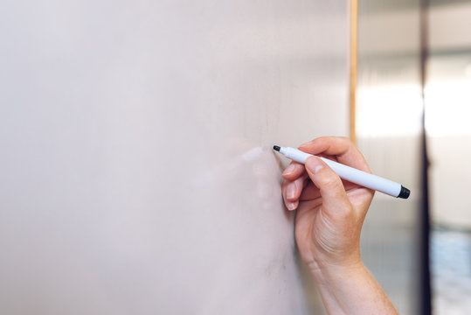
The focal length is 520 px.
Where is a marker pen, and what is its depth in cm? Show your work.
Position in the image: (350, 173)
Endpoints: (273, 147), (408, 194)
Span in pixels = √((408 - 273)² + (194 - 147)²) = 143 px
Actual span ≈ 12.8 cm
Distance from the camera = focal length · actual span / span in pixels = 520 · 12.8 / 143 = 46.5 cm
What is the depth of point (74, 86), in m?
0.279
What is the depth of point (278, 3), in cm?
42.9
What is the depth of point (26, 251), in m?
0.268
